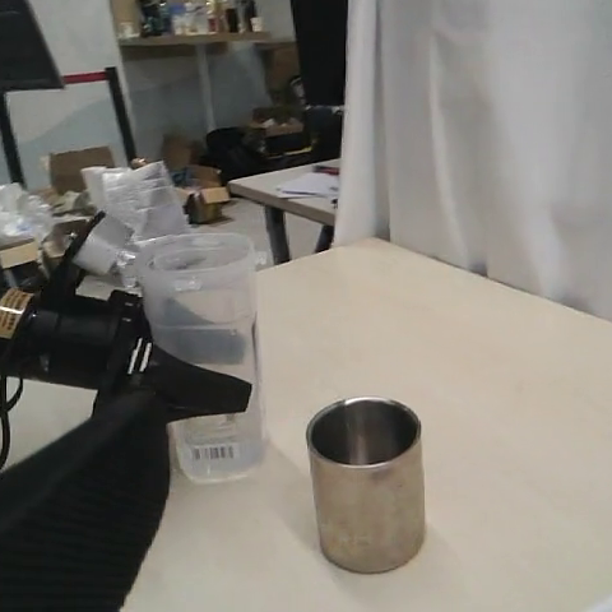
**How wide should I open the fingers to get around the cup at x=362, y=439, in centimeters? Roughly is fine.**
The width of the cup at x=362, y=439 is 7 cm.

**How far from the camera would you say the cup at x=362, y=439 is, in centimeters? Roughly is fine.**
Seen from the camera, the cup at x=362, y=439 lies at a depth of 41 cm.

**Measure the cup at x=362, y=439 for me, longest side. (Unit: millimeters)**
The maximum extent of the cup at x=362, y=439 is roughly 103 mm.

